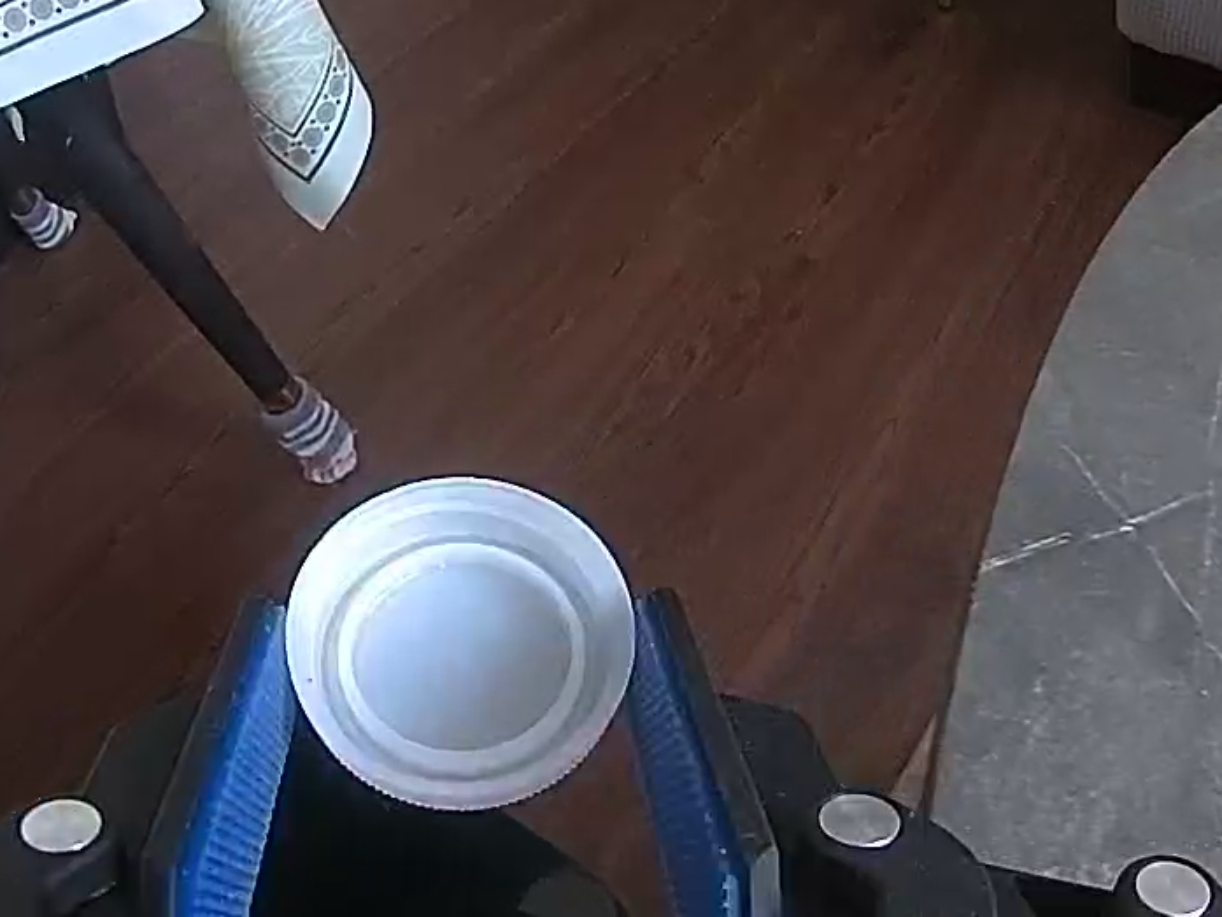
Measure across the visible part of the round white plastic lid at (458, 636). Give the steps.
Real span ≈ 4.0 cm
Opposite edges: (458, 477), (458, 810)
Apparent span = 810 - 477 = 333 px
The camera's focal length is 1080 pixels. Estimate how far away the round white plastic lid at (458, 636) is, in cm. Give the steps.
Distance = focal length · real span / apparent span = 1080 · 4.0 / 333 = 13.0 cm
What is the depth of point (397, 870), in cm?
55.7
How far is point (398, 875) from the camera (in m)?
0.563
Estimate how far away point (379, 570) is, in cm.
12.6
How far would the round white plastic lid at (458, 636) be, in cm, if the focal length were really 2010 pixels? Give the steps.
Distance = focal length · real span / apparent span = 2010 · 4.0 / 333 = 24.1 cm
